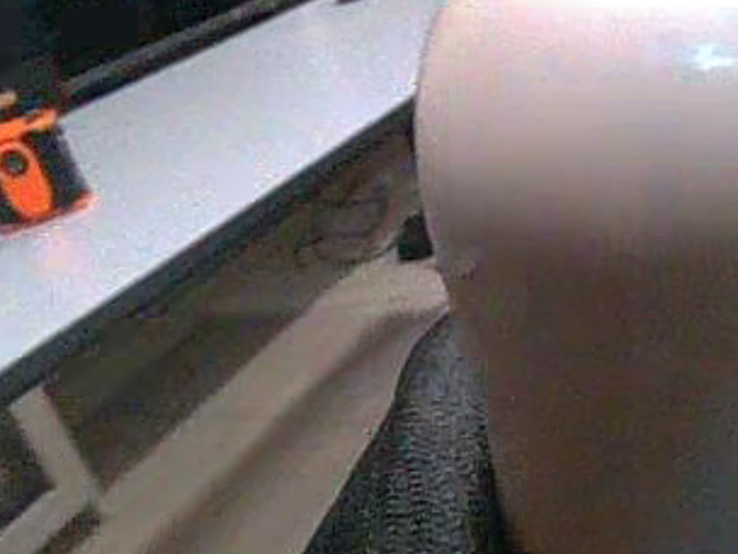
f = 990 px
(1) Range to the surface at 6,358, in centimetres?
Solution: 62.6 cm
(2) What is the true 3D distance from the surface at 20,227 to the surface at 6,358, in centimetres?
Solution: 30.3 cm
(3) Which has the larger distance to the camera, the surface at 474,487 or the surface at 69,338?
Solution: the surface at 69,338
